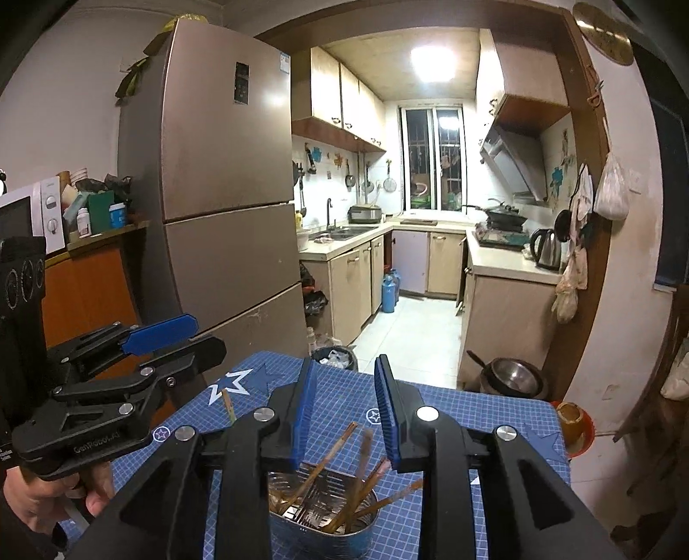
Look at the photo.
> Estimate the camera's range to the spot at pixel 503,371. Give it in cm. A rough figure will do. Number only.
115
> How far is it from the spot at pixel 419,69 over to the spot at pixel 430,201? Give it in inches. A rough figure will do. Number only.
65
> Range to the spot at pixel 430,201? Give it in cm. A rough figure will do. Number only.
307
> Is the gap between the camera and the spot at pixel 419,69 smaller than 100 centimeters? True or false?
False
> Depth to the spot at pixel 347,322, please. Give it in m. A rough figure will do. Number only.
1.87
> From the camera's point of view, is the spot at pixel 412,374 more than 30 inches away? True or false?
True
